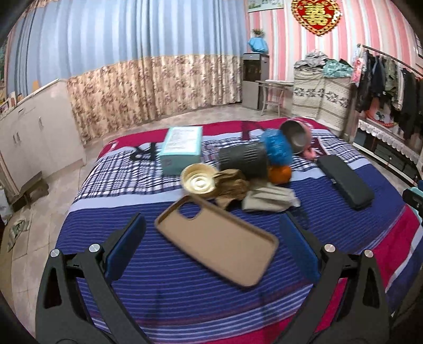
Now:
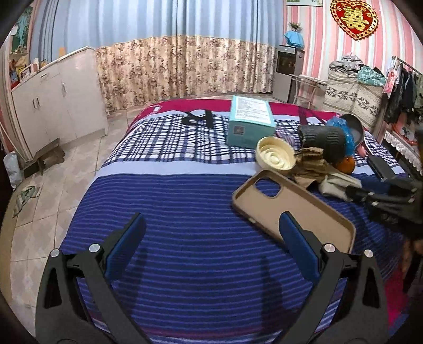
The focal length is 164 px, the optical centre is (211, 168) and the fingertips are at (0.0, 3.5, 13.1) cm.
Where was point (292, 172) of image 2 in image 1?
[215, 193]
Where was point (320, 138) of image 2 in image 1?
[235, 159]
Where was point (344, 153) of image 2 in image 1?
[270, 166]
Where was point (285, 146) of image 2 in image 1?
[210, 169]
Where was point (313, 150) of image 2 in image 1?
[226, 172]
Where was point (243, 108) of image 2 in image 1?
[174, 139]
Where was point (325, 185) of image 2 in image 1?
[246, 202]
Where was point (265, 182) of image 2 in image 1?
[189, 206]
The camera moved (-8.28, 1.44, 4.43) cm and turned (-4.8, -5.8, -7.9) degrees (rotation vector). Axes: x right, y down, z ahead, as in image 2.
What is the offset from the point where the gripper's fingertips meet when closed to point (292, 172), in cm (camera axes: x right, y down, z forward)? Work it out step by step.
Same point in image 1: (215, 193)
Lens distortion: too large to triangulate
Depth ≈ 19.6 cm
Right of the camera ≈ 10.6 cm
Down from the camera ≈ 0.5 cm
Offset = (right, down, depth) - fingertips = (10.6, 0.5, 19.6) - (0.0, 3.5, 13.1) = (10.6, -3.0, 6.5) cm
Between the fingers? no
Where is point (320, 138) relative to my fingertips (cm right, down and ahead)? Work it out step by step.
Same point in image 1: (235, 159)
Lens distortion: too large to triangulate
Depth ≈ 18.0 cm
Right of the camera ≈ 14.5 cm
Down from the camera ≈ -4.0 cm
Offset = (right, down, depth) - fingertips = (14.5, -4.0, 18.0) - (0.0, 3.5, 13.1) = (14.5, -7.5, 4.9) cm
Between the fingers? no
